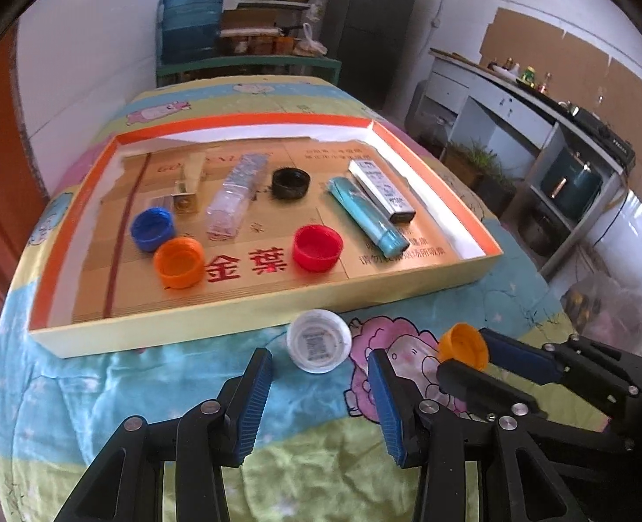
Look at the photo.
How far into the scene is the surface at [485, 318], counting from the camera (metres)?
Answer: 0.166
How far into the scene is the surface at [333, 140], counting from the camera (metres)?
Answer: 0.301
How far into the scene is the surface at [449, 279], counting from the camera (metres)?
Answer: 0.163
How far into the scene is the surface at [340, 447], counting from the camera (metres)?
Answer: 0.101
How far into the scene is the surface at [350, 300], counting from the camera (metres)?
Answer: 0.138
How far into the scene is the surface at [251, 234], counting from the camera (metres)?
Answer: 0.176
